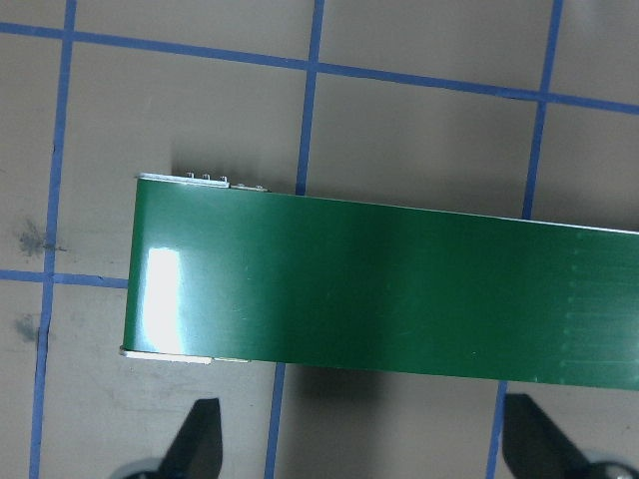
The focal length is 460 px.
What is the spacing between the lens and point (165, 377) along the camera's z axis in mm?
476

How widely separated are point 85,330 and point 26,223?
122 millimetres

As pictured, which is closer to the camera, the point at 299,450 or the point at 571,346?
the point at 571,346

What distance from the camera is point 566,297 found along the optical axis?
0.427 m

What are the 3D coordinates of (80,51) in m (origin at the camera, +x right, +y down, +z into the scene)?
(-0.241, -0.183, 0.453)

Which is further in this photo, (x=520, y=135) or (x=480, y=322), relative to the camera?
(x=520, y=135)

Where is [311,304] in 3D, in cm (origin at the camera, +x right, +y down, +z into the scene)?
(-1.3, 6.1, 41.2)

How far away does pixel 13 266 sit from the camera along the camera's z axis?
46.0cm

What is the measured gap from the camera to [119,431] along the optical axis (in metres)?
0.476

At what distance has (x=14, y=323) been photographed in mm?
463

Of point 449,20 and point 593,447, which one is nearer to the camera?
point 449,20

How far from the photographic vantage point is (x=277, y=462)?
48.9 centimetres

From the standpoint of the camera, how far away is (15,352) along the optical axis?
465 mm

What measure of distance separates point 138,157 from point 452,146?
32.2cm

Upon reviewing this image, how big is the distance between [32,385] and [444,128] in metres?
0.499

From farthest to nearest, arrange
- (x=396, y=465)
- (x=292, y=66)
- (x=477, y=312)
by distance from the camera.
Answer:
1. (x=396, y=465)
2. (x=292, y=66)
3. (x=477, y=312)

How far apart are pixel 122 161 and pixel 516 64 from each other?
1.370ft

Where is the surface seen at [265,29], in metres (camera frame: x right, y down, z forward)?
(-0.060, -0.208, 0.463)

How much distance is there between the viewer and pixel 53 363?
1.535 ft

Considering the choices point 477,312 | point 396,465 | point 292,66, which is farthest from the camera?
point 396,465

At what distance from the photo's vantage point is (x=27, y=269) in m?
0.461

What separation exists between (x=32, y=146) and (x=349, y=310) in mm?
351

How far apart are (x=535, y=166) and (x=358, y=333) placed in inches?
10.37
